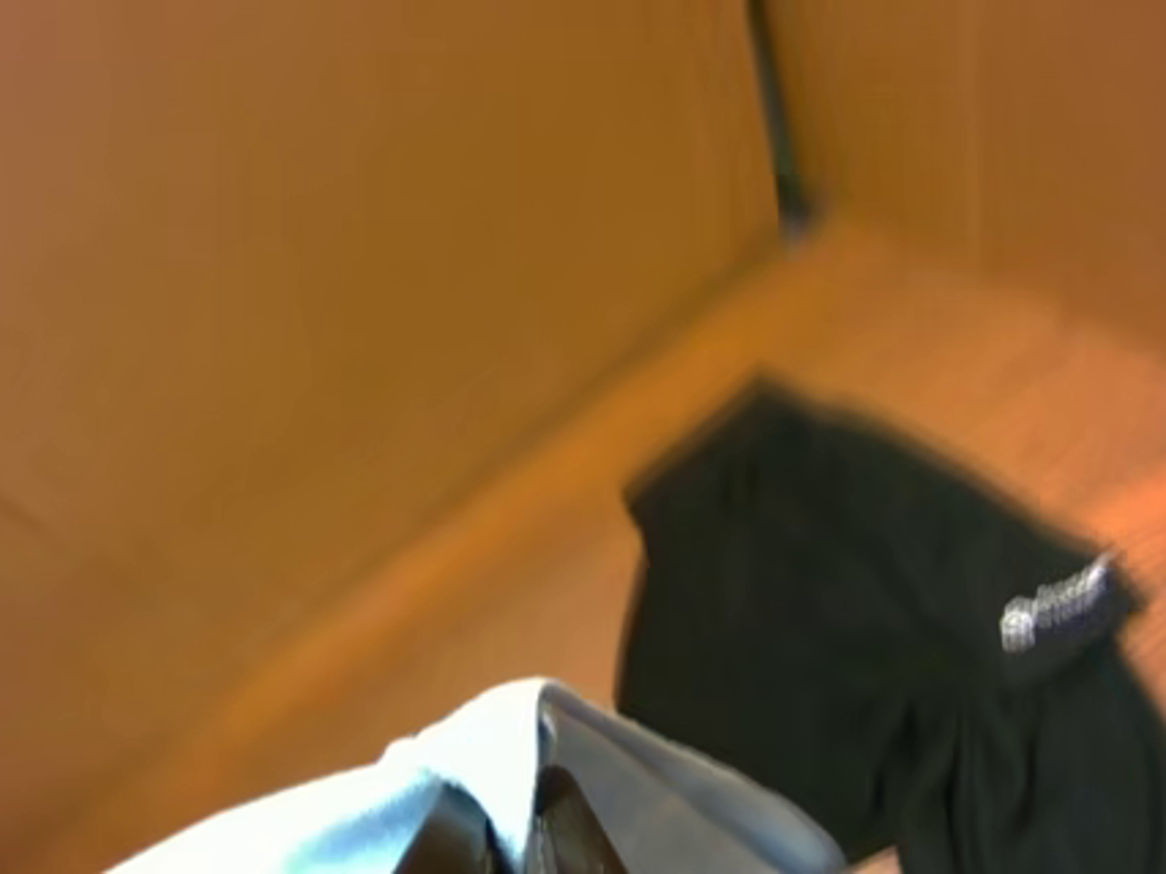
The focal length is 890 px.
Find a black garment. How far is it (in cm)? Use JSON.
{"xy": [823, 665], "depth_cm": 58.8}
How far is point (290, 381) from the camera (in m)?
0.657
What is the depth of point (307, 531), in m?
0.750
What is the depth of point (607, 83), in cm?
64.9
